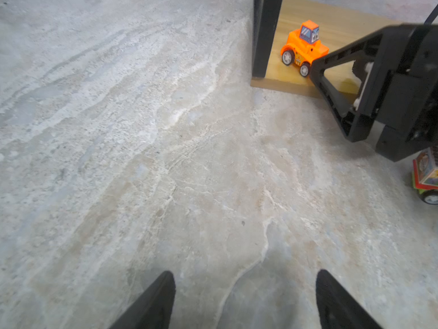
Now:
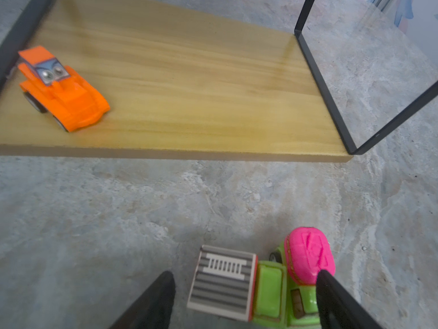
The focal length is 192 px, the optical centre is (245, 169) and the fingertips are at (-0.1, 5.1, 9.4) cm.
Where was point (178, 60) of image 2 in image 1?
[347, 41]
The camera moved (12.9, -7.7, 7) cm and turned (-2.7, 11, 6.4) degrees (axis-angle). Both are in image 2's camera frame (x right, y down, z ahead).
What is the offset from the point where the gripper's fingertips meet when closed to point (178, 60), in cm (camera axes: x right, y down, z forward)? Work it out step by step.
Match in image 1: (347, 41)
Lens distortion: small
Corrected for the turn = (347, 41) rotated by (2.7, -11, -6.4) degrees = (292, 29)
Shift in x = 292 − 178 = 114 px
Pixels from centre = 292 − 245 = 47 px
Depth = (focal length × move right − pixels from centre × move ahead) ÷ shift = (192 × 12.9 − 47 × 7) ÷ 114 = (2476.8 − 329) ÷ 114 = 2147.8 ÷ 114 = 18.8 cm
Right of the camera ≈ -6.6 cm
Down from the camera ≈ -10.0 cm
From the fingertips = (right, down, depth) − fingertips = (-6.6, -10.0, 18.8) − (-0.1, 5.1, 9.4) = (-6.5, -15.1, 9.4) cm
If I closed now, would that point be between the fingertips? no
